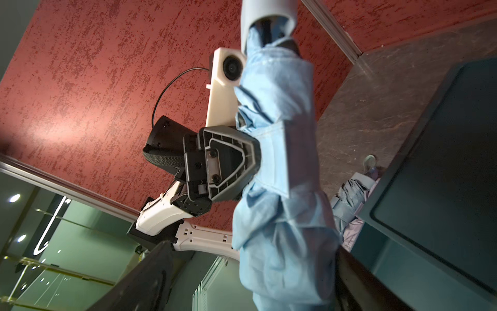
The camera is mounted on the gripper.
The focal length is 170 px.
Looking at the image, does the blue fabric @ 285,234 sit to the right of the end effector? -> Yep
